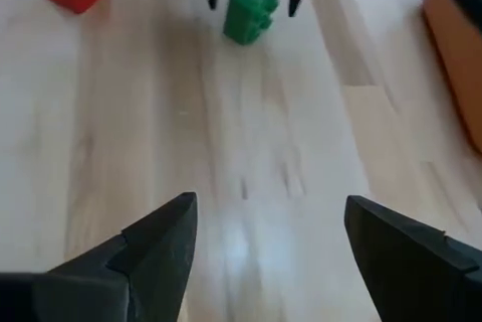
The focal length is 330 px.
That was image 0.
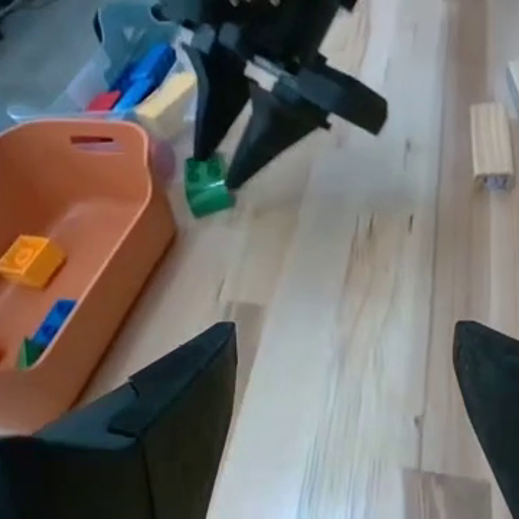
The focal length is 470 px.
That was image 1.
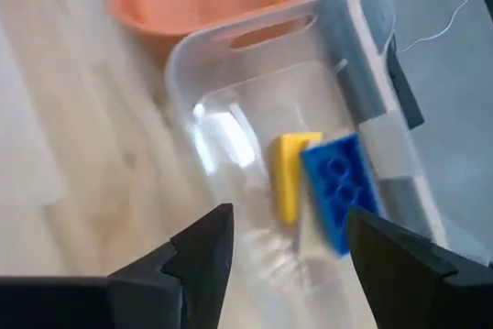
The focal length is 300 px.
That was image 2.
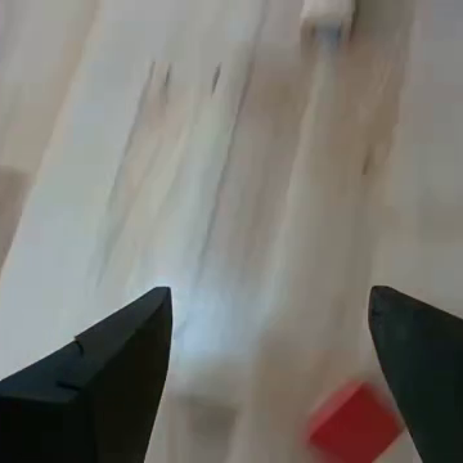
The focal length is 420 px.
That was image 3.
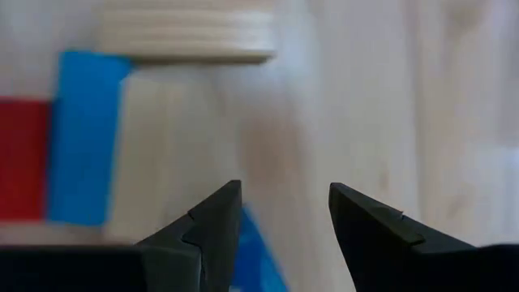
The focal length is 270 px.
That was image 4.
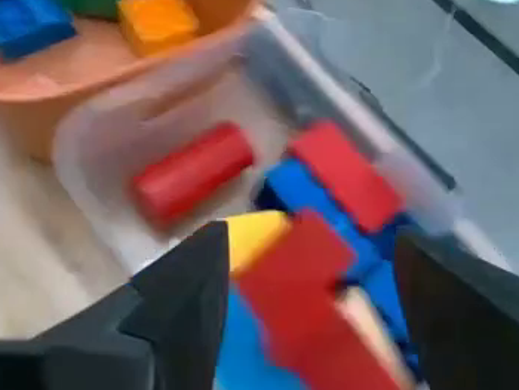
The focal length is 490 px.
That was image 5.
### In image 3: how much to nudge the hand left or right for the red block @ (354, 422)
Right 4.0 centimeters.

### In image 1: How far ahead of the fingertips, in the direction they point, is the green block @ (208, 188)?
Approximately 25.5 centimeters.

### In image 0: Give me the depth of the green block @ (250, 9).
Approximately 20.8 centimeters.

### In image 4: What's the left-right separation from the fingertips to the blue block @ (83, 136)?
Left 8.7 centimeters.

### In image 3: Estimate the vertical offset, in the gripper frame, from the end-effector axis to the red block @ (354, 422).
Down 7.6 centimeters.

